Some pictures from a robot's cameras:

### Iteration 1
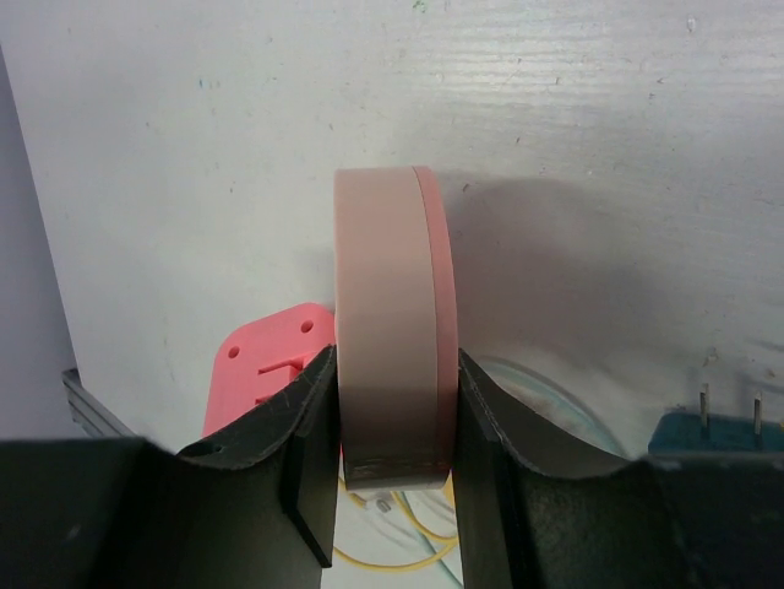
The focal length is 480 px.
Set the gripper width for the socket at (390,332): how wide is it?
2.8 cm

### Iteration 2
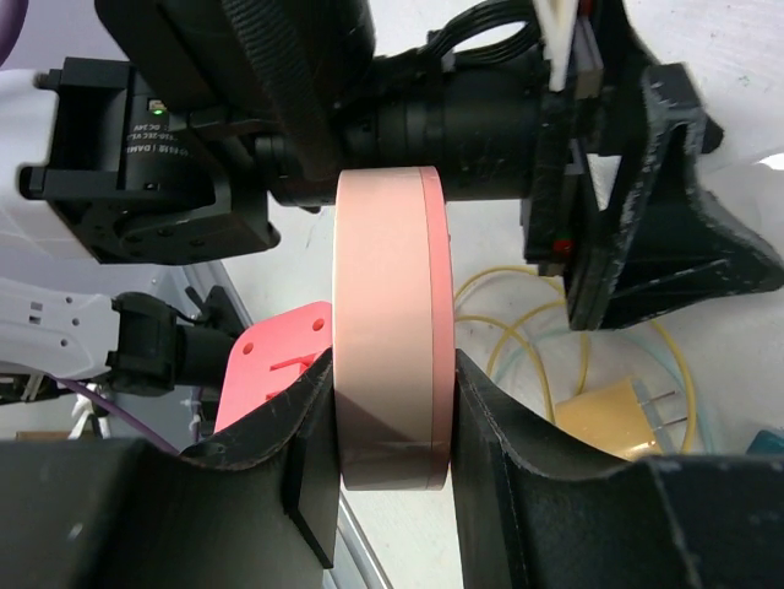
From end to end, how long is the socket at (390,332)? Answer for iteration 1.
8.7 cm
